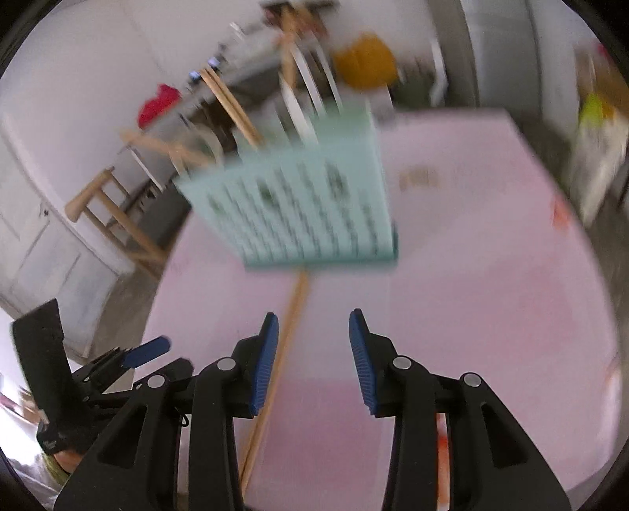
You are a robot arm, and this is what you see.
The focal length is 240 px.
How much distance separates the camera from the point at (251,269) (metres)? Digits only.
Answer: 0.294
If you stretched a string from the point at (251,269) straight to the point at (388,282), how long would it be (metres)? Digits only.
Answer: 0.165
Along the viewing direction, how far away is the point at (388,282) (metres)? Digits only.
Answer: 0.223
